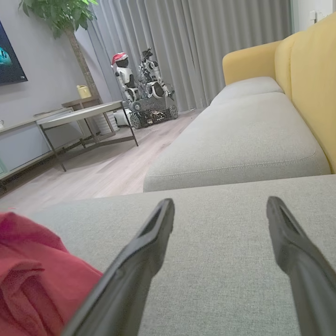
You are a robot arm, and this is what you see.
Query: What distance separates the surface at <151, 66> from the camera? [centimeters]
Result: About 348.8 centimeters.
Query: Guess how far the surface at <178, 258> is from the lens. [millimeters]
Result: About 296 millimeters.
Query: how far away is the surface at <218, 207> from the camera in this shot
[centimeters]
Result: About 37.8 centimeters.
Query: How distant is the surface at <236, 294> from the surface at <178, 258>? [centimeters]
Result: About 9.6 centimeters.
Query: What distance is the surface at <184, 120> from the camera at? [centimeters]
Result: About 331.6 centimeters.
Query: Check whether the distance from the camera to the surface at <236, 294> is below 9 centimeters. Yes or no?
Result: No.
